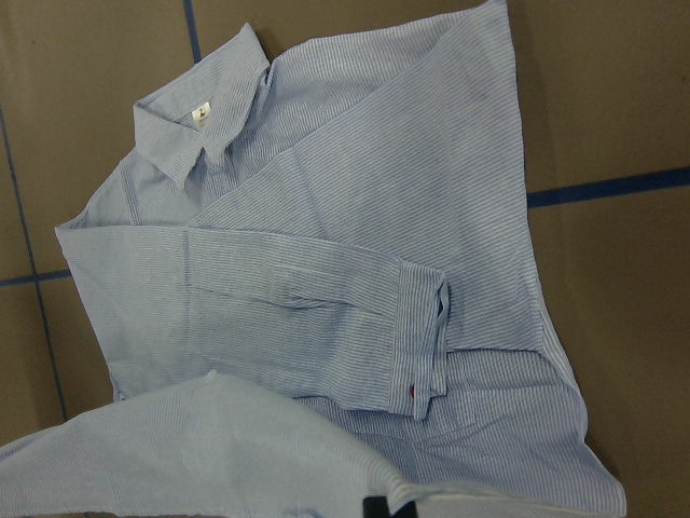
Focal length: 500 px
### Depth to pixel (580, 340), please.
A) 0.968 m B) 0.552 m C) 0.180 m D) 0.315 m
D

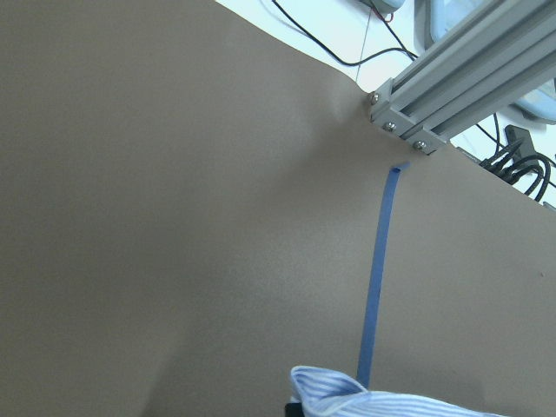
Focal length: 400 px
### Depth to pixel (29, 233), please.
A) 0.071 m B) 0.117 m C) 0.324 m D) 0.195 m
D

